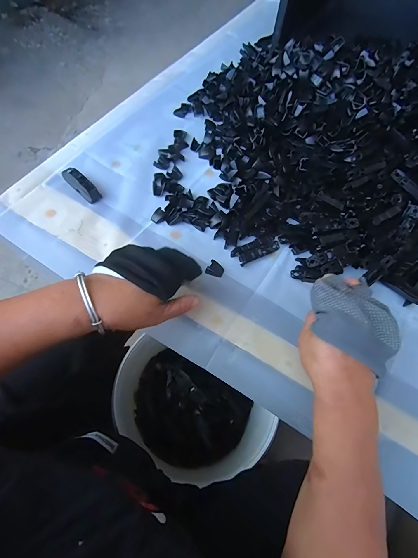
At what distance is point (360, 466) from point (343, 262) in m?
0.243

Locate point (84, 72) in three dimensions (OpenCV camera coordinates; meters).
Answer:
(-0.538, -0.891, 1.324)

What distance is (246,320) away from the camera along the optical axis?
1.241ft

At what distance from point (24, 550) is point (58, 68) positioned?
5.345ft

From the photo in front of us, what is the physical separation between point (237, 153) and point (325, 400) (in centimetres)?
39.4

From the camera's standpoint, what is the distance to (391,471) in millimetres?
317

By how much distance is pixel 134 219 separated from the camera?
1.456ft

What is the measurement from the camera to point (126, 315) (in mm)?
287

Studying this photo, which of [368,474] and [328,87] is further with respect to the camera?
[328,87]

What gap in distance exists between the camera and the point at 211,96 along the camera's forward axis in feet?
1.863

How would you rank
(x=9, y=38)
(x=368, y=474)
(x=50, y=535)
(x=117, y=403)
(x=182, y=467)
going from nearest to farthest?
(x=50, y=535)
(x=368, y=474)
(x=117, y=403)
(x=182, y=467)
(x=9, y=38)

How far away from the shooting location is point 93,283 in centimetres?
28.7

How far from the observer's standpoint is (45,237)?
0.428m

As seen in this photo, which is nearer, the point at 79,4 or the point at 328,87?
the point at 328,87

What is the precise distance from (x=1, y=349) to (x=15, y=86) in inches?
55.25

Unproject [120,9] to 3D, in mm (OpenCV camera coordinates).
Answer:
(-430, -1304, 1490)

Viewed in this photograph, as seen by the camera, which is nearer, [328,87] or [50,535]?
[50,535]

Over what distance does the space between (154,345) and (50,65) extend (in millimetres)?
1353

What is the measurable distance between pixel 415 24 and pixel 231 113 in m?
0.545

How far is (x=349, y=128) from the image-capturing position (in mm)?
498

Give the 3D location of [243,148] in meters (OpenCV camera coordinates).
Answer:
(0.057, -0.215, 0.500)

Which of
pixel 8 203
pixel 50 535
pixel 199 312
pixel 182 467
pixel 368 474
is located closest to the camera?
pixel 50 535

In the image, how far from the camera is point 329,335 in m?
0.295
